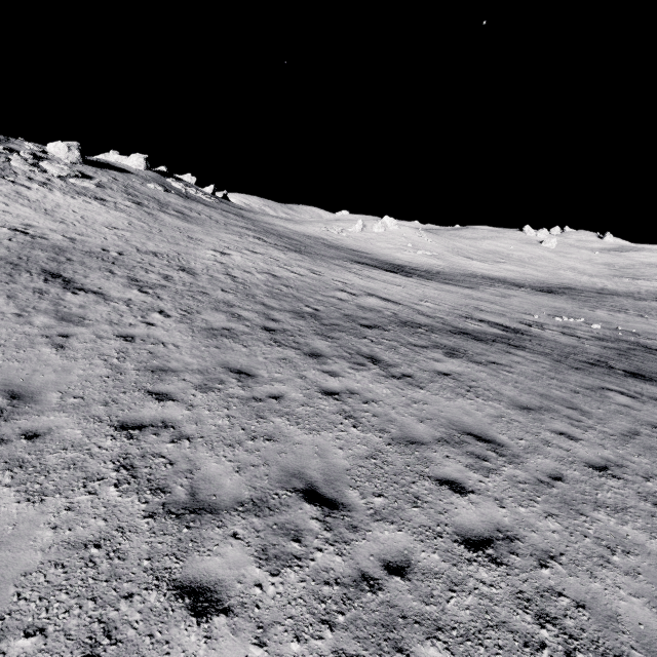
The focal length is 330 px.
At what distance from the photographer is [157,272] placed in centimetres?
1530

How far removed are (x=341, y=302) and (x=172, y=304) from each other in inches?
298

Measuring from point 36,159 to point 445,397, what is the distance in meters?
43.1

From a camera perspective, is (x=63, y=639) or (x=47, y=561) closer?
(x=63, y=639)

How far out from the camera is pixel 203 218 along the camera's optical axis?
35094mm

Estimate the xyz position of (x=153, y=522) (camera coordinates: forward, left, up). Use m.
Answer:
(4.20, 2.24, -2.48)

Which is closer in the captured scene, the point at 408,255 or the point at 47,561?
the point at 47,561

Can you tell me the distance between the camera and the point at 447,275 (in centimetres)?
3897

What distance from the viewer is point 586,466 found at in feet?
22.2

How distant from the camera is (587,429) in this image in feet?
27.0

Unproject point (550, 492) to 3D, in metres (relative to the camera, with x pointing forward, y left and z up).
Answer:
(5.88, -3.98, -2.93)

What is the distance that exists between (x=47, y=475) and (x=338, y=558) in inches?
164

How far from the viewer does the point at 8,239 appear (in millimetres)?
15430

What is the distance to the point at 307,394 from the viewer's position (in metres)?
7.68

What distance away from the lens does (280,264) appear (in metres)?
22.4

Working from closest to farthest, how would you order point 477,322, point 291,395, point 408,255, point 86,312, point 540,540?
1. point 540,540
2. point 291,395
3. point 86,312
4. point 477,322
5. point 408,255

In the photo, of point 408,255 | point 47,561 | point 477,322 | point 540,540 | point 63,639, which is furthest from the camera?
point 408,255

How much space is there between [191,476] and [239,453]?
33.2 inches

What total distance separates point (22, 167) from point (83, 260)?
73.6 ft

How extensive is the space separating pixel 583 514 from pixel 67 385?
32.0 ft

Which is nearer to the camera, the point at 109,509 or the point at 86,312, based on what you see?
the point at 109,509

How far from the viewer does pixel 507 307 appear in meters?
23.1

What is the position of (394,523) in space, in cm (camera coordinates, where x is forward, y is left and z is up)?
(475, -96, -282)
